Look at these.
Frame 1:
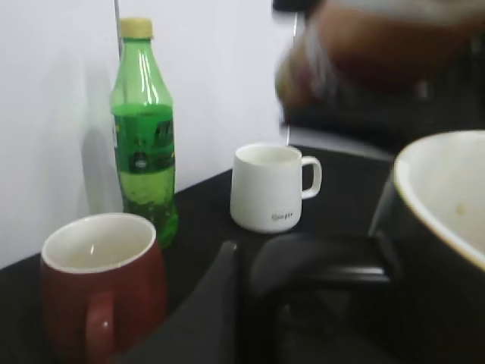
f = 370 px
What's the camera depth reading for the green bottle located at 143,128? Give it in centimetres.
36.2 centimetres
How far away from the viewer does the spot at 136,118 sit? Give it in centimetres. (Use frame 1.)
35.9 centimetres
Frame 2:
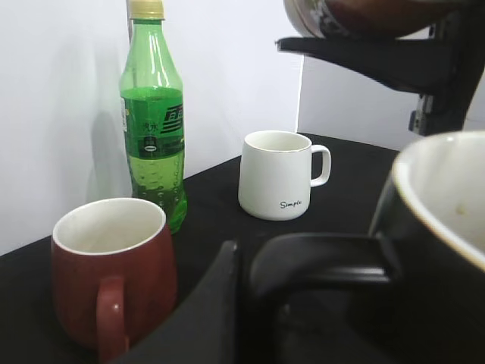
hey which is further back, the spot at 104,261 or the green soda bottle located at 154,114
the green soda bottle located at 154,114
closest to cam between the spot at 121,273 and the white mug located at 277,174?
the spot at 121,273
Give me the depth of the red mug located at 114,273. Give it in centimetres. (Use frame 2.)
24.7 centimetres
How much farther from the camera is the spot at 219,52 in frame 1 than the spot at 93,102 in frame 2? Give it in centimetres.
17.5 centimetres
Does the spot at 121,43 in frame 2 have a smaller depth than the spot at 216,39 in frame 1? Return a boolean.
true
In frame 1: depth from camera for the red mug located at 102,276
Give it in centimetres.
24.7 centimetres
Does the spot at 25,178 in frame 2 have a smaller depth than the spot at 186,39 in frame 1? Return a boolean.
true
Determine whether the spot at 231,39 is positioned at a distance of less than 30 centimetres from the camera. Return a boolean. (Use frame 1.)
false
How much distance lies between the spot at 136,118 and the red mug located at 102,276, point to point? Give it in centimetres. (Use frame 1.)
16.4 centimetres
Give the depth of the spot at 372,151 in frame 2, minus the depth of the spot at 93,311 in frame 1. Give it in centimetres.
49.8 centimetres
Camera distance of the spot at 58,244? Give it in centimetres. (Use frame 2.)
24.7 centimetres
